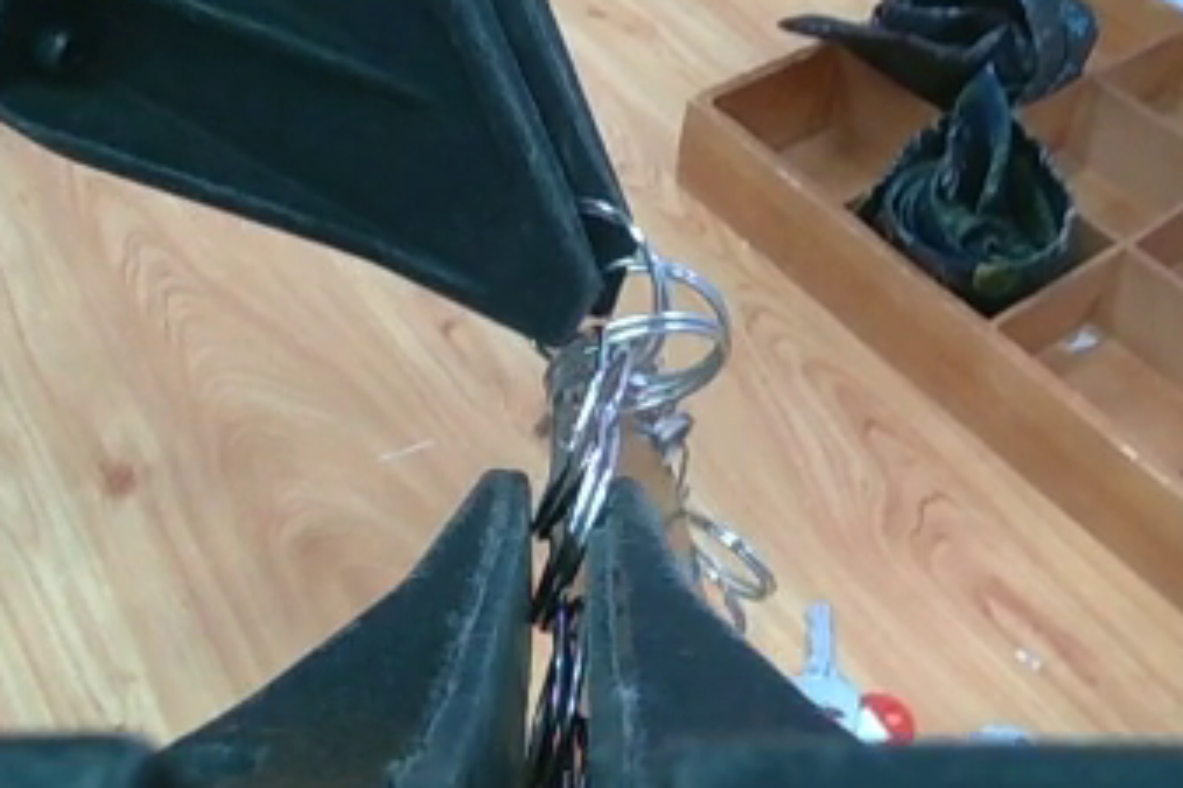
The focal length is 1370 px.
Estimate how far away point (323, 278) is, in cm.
57.6
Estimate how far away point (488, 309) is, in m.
0.177
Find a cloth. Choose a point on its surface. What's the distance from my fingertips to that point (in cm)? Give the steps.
Where the fingertips would meet: pixel (563, 510), depth ≈ 14.9 cm
Cloth: pixel (939, 26), depth ≈ 61.4 cm
Ahead = object depth − fingertip depth = 61.4 − 14.9 = 46.5 cm
Right of the fingertips ≈ 14.9 cm
Down from the fingertips ≈ -15.7 cm
Straight-line distance = √(ahead² + right² + down²) = √(46.5² + 14.9² + (-15.7)²) = 51.3 cm
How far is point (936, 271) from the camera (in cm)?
53.2
